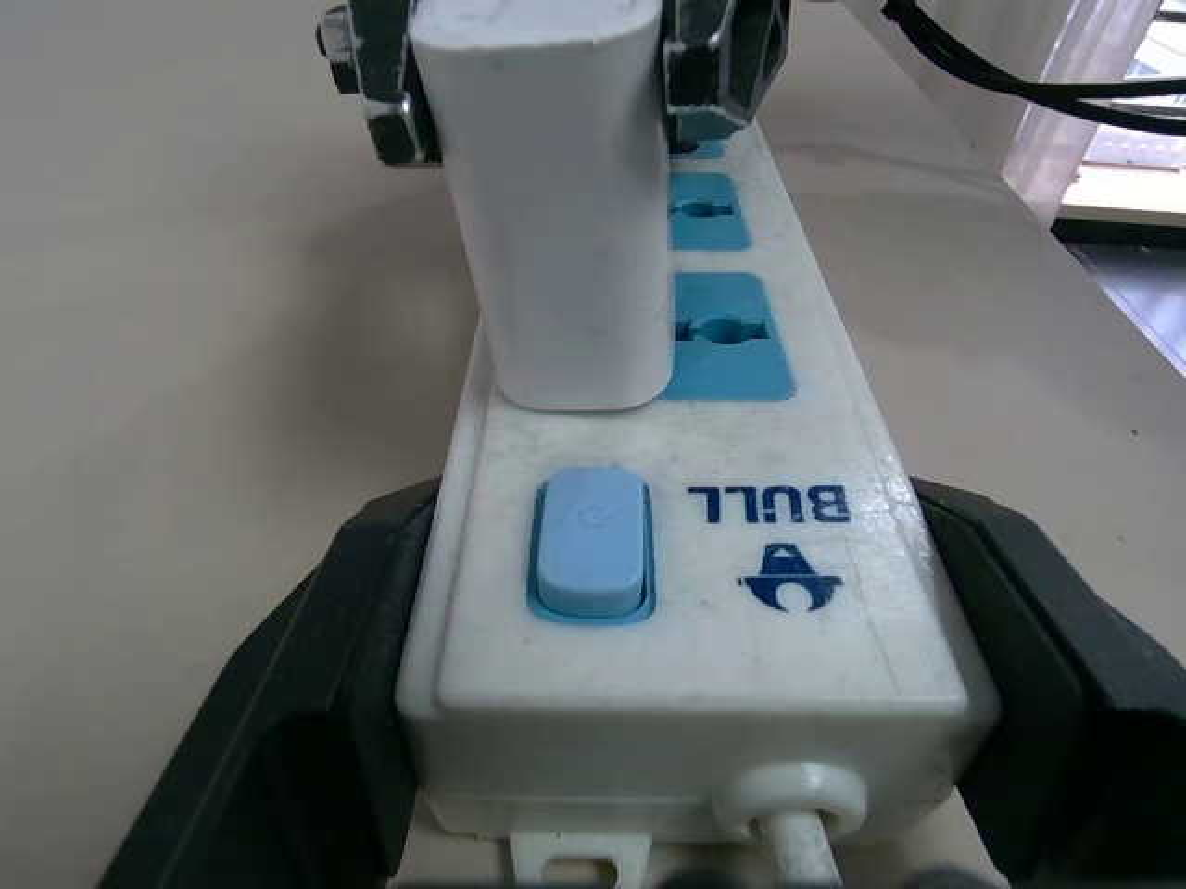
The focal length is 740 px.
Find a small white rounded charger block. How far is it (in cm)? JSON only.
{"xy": [542, 87], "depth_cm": 6.3}
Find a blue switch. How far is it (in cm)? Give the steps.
Position in the image: (590, 554)
Edges: (534, 544), (649, 544)
Size in pixels = 649 − 534 = 115 px
True size ≈ 1.2 cm
Depth = focal length × true size / size in pixels = 740 × 1.2 / 115 = 7.7 cm
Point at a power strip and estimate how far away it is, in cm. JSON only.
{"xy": [801, 671], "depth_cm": 6.9}
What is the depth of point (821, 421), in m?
0.09
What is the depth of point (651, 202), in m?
0.07
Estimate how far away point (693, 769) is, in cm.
7.3
